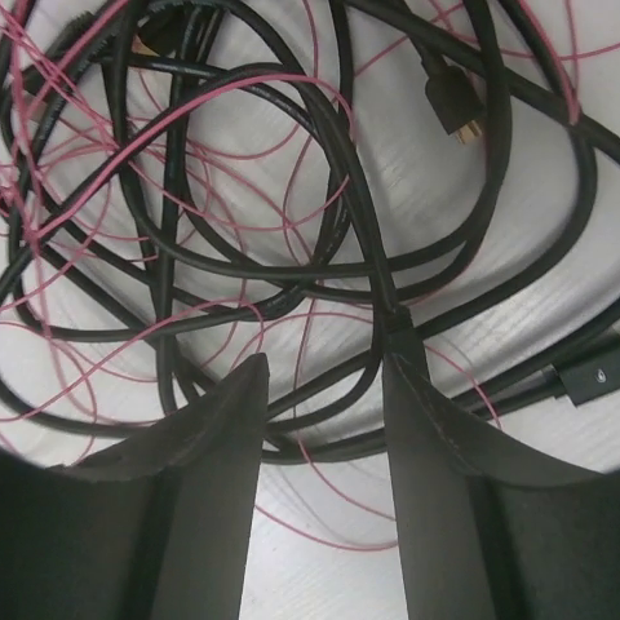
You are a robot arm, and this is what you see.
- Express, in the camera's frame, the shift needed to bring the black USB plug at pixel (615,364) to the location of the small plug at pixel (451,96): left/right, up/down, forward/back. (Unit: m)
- 0.064 m to the left, 0.096 m up and 0.010 m back.
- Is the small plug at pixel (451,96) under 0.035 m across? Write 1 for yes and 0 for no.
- 1
